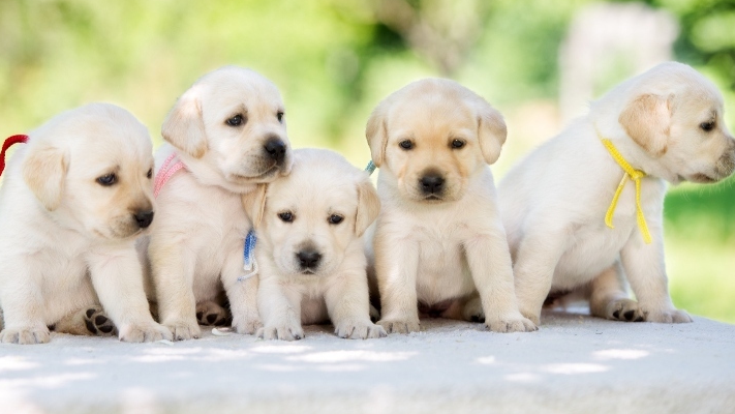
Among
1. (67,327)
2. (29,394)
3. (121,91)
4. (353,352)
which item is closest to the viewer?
(29,394)

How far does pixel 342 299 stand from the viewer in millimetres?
4520

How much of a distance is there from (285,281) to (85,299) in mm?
994

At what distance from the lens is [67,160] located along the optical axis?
13.4ft

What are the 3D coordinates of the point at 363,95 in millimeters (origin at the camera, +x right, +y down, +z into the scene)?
(-69, -1860, 15176)

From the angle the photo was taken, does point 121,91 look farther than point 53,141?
Yes

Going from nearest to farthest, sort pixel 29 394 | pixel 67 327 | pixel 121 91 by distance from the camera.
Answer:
pixel 29 394, pixel 67 327, pixel 121 91

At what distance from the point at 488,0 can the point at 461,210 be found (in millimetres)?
12638

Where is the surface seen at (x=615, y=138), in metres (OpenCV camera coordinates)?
(1.33, -0.37, 4.86)

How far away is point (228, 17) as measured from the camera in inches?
581

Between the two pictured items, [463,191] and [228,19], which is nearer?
[463,191]

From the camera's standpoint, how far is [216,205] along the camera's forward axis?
4.67 metres

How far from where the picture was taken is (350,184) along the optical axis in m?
4.57

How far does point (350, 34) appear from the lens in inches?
616

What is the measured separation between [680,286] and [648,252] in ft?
18.7

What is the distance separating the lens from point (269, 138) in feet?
14.6

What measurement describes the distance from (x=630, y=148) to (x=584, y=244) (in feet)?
1.86

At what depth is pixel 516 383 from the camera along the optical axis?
3064mm

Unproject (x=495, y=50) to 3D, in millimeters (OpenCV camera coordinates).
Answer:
(2208, -2698, 15622)

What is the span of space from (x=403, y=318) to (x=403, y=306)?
71mm

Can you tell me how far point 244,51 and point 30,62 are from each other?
3.38 metres

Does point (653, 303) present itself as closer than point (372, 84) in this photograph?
Yes

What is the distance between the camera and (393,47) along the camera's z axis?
16.4 metres
